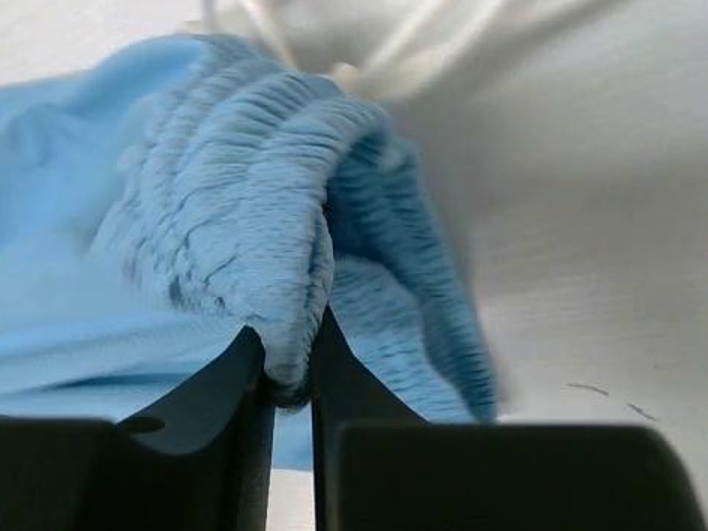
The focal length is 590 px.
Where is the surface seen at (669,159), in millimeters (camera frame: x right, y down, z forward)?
(102, -34, 194)

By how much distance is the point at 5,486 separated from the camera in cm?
3.1

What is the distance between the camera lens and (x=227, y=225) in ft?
0.528

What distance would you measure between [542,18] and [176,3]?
144mm

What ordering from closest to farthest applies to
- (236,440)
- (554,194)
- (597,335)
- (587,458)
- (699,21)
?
(587,458), (236,440), (699,21), (554,194), (597,335)

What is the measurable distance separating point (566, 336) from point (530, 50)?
0.373 feet

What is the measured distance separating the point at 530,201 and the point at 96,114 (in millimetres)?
198

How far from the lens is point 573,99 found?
196mm

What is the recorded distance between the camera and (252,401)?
8.6 cm

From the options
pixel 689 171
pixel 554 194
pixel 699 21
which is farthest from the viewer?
pixel 554 194

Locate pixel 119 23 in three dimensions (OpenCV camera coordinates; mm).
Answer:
(-104, -107, 249)

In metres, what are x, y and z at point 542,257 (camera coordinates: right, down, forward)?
(0.072, -0.003, 0.228)

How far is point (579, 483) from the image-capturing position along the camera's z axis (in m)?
0.033

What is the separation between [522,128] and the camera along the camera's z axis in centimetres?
20.7

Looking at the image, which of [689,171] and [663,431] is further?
[663,431]

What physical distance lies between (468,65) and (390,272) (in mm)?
80

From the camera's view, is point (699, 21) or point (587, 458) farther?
point (699, 21)

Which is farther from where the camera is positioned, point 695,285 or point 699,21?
point 695,285

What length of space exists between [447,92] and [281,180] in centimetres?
8.9

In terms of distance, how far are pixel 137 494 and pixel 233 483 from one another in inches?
0.92

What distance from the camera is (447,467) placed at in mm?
33

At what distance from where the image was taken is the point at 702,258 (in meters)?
0.206

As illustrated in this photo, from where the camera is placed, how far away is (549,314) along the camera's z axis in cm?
23.9
